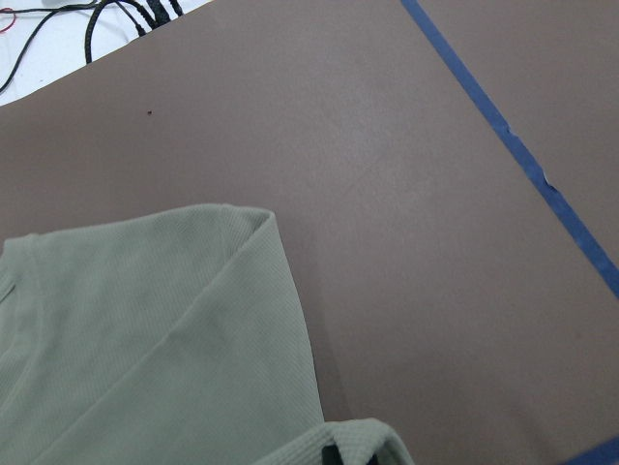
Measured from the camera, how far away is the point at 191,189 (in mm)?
319

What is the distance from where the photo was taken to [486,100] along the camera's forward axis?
299 mm

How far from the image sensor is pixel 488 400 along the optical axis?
0.777 feet

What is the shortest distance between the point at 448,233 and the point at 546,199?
6.2 centimetres

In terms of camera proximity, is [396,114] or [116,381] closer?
[116,381]

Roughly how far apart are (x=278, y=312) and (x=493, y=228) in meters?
0.14

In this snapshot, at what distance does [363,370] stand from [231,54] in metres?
0.26

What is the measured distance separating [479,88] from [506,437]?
0.22 m

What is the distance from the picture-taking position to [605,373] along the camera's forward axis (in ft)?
0.76

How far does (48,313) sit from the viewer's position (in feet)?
0.99

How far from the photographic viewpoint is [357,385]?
252 millimetres

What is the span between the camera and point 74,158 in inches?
13.72

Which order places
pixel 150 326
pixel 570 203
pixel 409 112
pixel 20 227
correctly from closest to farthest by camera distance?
1. pixel 570 203
2. pixel 150 326
3. pixel 409 112
4. pixel 20 227

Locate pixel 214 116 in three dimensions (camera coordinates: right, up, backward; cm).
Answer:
(-7.3, 8.6, -33.7)

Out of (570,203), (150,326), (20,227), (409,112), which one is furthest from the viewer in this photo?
(20,227)

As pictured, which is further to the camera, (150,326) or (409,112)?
(409,112)

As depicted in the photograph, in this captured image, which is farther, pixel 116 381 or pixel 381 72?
pixel 381 72

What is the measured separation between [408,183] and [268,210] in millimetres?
93

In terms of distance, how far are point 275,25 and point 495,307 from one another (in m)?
0.27

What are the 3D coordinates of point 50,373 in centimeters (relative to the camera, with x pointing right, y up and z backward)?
(-16.7, -9.2, -28.7)

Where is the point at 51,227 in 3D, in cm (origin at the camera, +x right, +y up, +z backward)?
(-19.1, 0.3, -32.9)

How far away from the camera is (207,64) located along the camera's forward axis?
0.36m

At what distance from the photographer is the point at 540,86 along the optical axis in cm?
29.6
